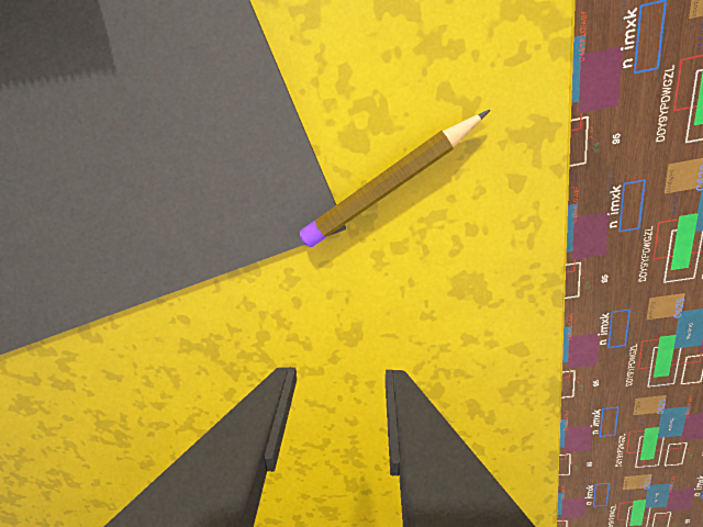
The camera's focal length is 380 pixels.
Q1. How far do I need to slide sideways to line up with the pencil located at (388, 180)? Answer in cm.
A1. 1.4 cm to the right

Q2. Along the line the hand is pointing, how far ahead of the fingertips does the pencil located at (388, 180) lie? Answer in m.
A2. 0.079 m

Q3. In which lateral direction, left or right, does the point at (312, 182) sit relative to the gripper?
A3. Left

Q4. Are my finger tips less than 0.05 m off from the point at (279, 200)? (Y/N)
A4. N

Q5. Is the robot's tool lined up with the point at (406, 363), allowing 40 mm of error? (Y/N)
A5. N

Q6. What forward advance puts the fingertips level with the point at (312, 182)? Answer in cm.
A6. 8.7 cm

